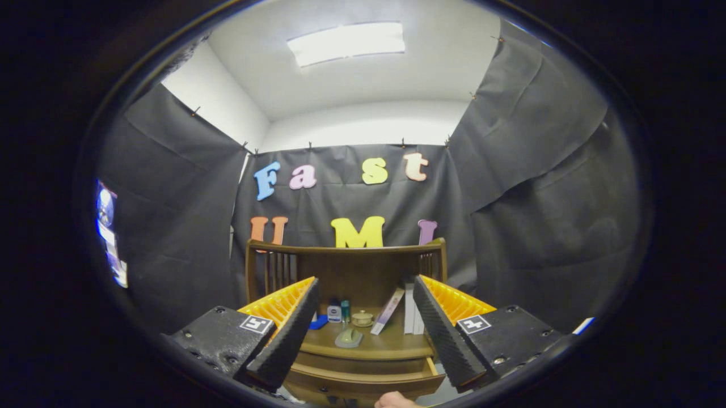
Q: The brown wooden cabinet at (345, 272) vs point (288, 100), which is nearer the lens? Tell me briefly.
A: I'd say the brown wooden cabinet at (345, 272).
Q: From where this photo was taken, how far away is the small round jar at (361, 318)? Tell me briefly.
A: Looks like 58.4cm.
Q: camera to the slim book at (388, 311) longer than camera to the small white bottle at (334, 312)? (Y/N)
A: N
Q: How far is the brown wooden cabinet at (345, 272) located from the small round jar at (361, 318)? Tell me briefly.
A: Roughly 24.0cm.
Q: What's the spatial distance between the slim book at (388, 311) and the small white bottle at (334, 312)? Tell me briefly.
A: Close to 26.3cm.
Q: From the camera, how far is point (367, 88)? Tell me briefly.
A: Depth: 201.7cm.
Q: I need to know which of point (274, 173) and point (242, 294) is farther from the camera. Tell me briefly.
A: Point (274, 173), I'd say.
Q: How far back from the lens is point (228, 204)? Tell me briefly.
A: Roughly 110.3cm.
